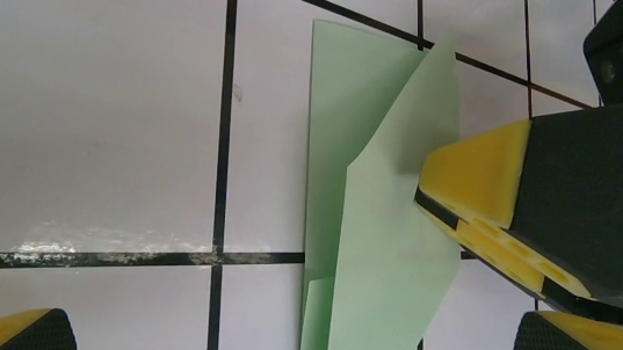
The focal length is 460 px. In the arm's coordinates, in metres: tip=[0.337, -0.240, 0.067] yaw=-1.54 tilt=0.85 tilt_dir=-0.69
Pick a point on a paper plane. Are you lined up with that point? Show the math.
Paper plane: pixel (383, 267)
Where the gripper would land if it went straight down: (180, 297)
Error right in the image ≈ 0.087 m
Error up in the image ≈ 0.005 m
Image right, in the arm's axes = (cos(yaw), sin(yaw)) = (cos(-1.54), sin(-1.54)) = (0.031, -1.000)
Image up, in the arm's axes = (-sin(yaw), cos(yaw)) = (1.000, 0.031)
Move = error right × image right + error up × image up = 0.087 × (0.031, -1.000) + 0.005 × (1.000, 0.031) = (0.008, -0.087) m
Goal = tip + move = (0.337, -0.240) + (0.008, -0.087) = (0.345, -0.327) m
Length of the move = √(0.008² + (-0.087)²) = 0.087 m
Lined up (within 0.02 m)? 0.087 ≥ 0.02, so no
